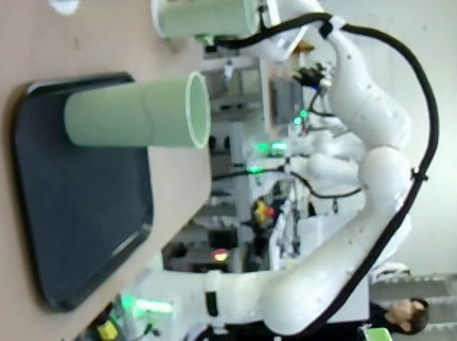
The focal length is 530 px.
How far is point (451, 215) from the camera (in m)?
5.12
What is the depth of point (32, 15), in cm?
56.6
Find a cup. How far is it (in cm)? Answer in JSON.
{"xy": [153, 112], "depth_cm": 57.4}
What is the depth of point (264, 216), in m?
2.56
